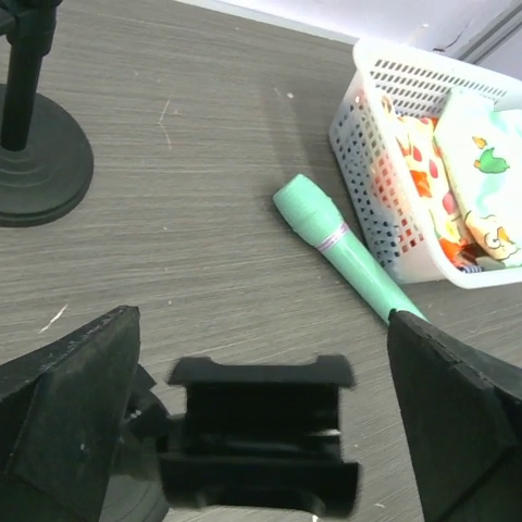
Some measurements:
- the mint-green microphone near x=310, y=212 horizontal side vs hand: Right.
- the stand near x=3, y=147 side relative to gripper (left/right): Left.
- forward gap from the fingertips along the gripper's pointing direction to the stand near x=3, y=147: 18.3 cm.
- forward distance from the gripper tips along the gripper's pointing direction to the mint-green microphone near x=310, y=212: 22.4 cm.
